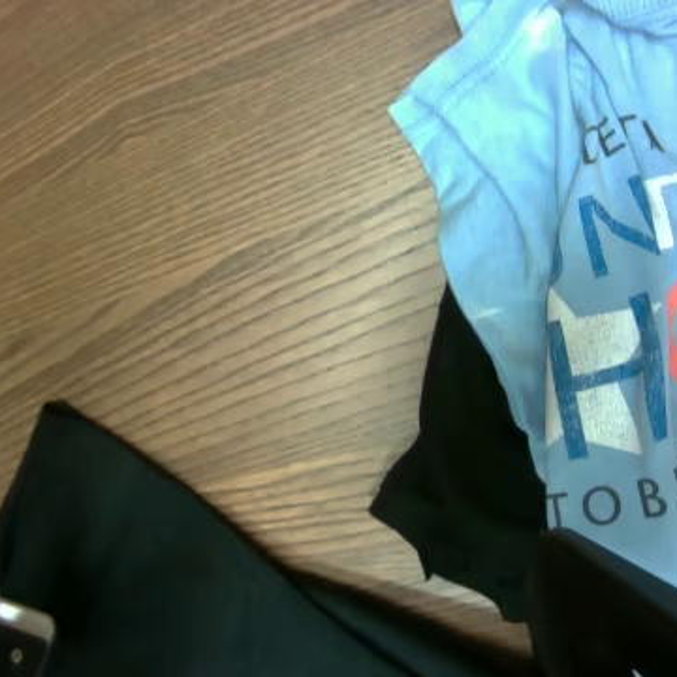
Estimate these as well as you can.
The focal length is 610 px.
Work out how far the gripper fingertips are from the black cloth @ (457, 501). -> 217 millimetres
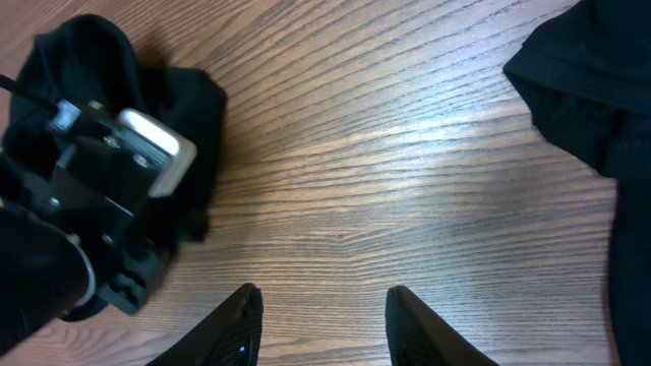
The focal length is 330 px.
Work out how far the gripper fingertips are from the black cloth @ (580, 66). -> 177 millimetres
